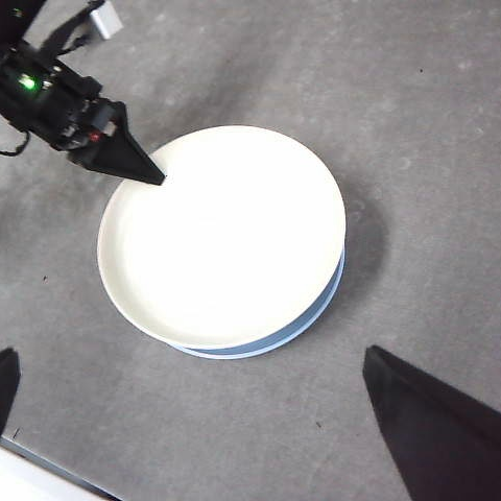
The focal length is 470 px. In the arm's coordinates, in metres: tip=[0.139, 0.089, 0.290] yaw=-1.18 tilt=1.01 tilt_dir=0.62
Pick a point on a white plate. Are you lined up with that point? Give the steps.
White plate: pixel (219, 233)
Going straight down, the gripper lands at: (318, 496)
Gap right in the image ~ -0.049 m
Gap up in the image ~ 0.200 m
Image right, in the arm's axes = (cos(yaw), sin(yaw)) = (cos(-1.18), sin(-1.18)) = (0.381, -0.925)
Image up, in the arm's axes = (-sin(yaw), cos(yaw)) = (0.925, 0.381)
Move = gap right * image right + gap up * image up = -0.049 * (0.381, -0.925) + 0.200 * (0.925, 0.381) = (0.166, 0.122) m
New position = tip + move = (0.139, 0.089) + (0.166, 0.122) = (0.305, 0.211) m
Distance to move = sqrt(0.166**2 + 0.122**2) = 0.206 m
Lined up (within 0.02 m)? 0.206 >= 0.02, so no
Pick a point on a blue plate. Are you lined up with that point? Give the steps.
Blue plate: pixel (309, 317)
Going straight down, the gripper lands at: (318, 496)
Gap right in the image ~ 0.015 m
Gap up in the image ~ 0.118 m
Image right, in the arm's axes = (cos(yaw), sin(yaw)) = (cos(-1.18), sin(-1.18)) = (0.381, -0.925)
Image up, in the arm's axes = (-sin(yaw), cos(yaw)) = (0.925, 0.381)
Move = gap right * image right + gap up * image up = 0.015 * (0.381, -0.925) + 0.118 * (0.925, 0.381) = (0.115, 0.031) m
New position = tip + move = (0.139, 0.089) + (0.115, 0.031) = (0.254, 0.120) m
Distance to move = sqrt(0.115**2 + 0.031**2) = 0.119 m
Lined up (within 0.02 m)? 0.119 >= 0.02, so no
